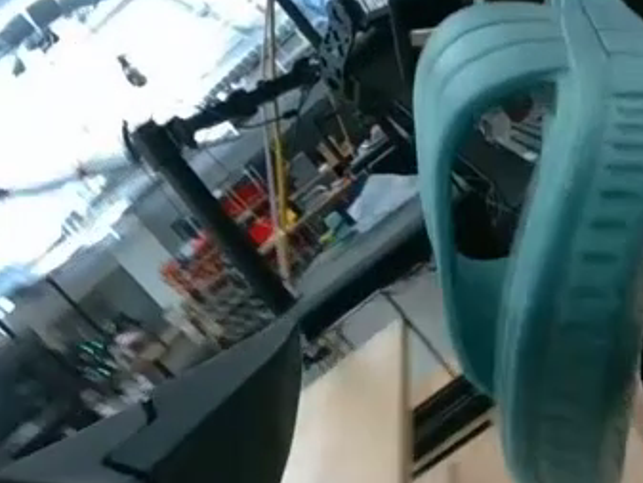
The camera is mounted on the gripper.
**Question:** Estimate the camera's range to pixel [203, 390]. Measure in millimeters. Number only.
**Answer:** 81

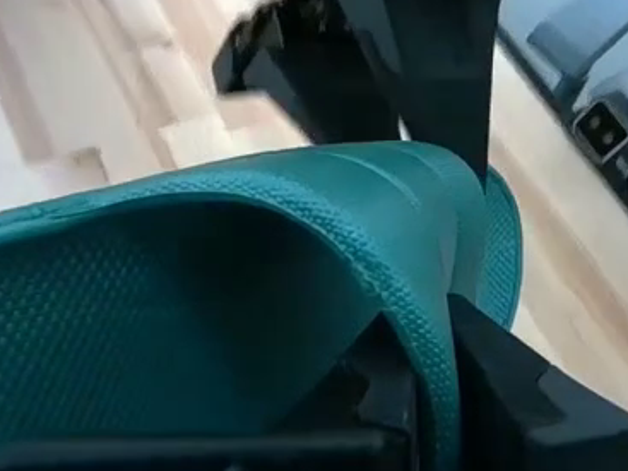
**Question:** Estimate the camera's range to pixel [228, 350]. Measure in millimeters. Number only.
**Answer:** 134

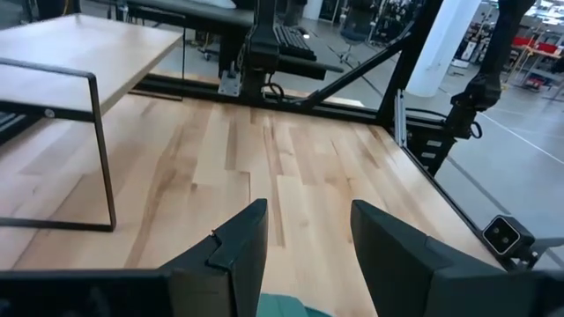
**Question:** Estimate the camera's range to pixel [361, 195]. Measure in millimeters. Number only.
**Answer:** 496

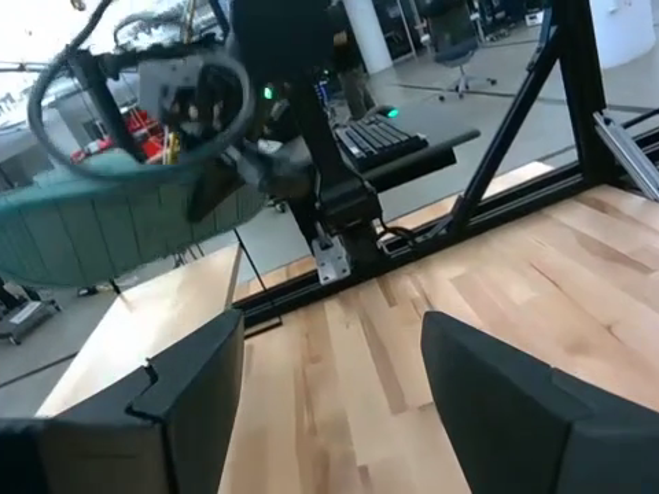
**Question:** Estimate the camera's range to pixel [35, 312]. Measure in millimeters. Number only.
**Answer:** 3891

